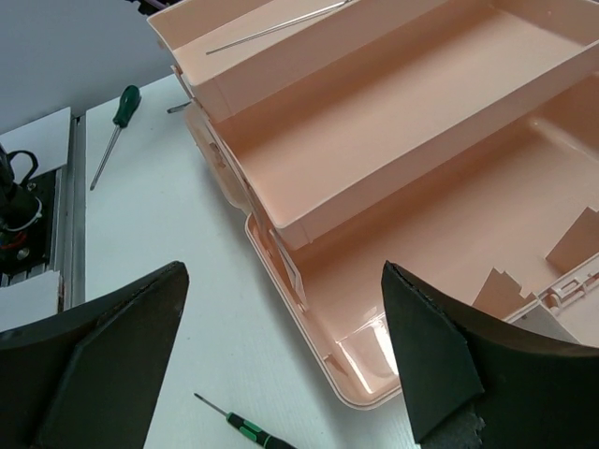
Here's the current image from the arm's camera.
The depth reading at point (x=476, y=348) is 7.2 cm.
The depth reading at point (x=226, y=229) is 51.3 cm.
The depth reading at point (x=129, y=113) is 70.9 cm.
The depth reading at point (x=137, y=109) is 72.3 cm.
